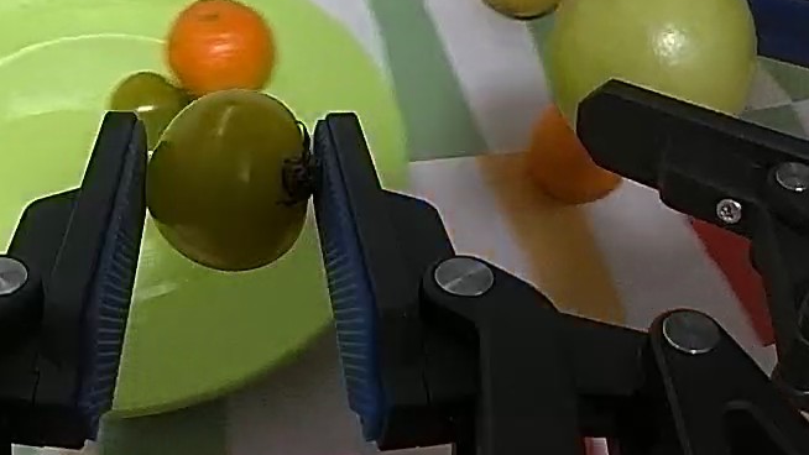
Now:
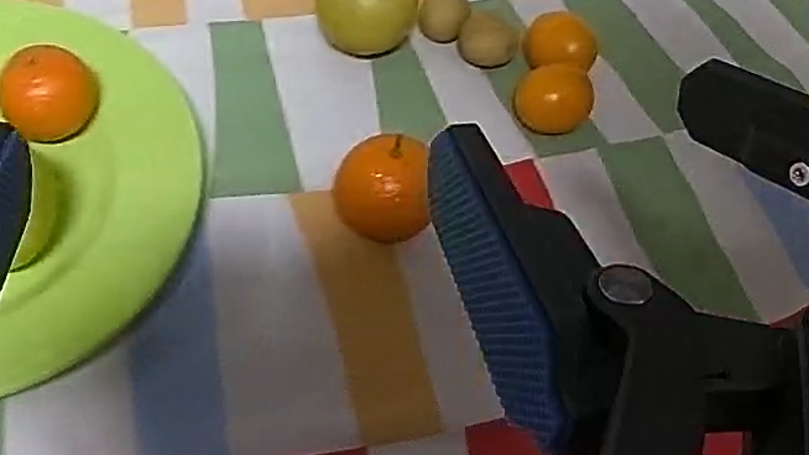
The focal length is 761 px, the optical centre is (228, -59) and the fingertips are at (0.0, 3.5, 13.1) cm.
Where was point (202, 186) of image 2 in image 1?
[403, 147]
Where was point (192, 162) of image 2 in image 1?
[389, 122]
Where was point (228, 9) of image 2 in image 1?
out of view
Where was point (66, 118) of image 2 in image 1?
[252, 73]
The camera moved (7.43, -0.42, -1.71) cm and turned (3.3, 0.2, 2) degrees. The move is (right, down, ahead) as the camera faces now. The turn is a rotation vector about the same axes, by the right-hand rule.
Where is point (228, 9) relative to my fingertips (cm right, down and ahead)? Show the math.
Same point in image 1: out of view, so can't triangulate
Depth by eye ≈ 39.4 cm
Right of the camera = (x - centre x) · depth / focal length = (228 - 228) · 39.4 / 761 = 0.0 cm
Down from the camera = (y - centre y) · depth / focal length = (9 - (-59)) · 39.4 / 761 = 3.5 cm
From the fingertips = (right, down, depth) - fingertips = (0.0, 3.5, 39.4) - (0.0, 3.5, 13.1) = (0.0, 0.0, 26.3) cm
If I closed now, would that point be between the fingertips? no
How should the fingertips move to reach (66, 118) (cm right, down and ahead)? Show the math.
Same point in image 1: (252, 73)
Lens distortion: small
With the camera's turn undone = (252, 73) rotated by (-3.3, -0.2, -2) degrees = (255, 118)
Shift in x = 255 - 66 = 189 px
Pixels from centre = 255 - 228 = 27 px
Depth = (focal length · move right - pixels from centre · move ahead) / shift = (761 · 7.43 - 27 · (-1.71)) / 189 = (5654.23 - (-46.17)) / 189 = 5700.4 / 189 = 30.2 cm
Right of the camera ≈ -6.7 cm
Down from the camera ≈ 7.2 cm
From the fingertips = (right, down, depth) - fingertips = (-6.7, 7.2, 30.2) - (0.0, 3.5, 13.1) = (-6.7, 3.7, 17.1) cm
If I closed now, would that point be between the fingertips? no
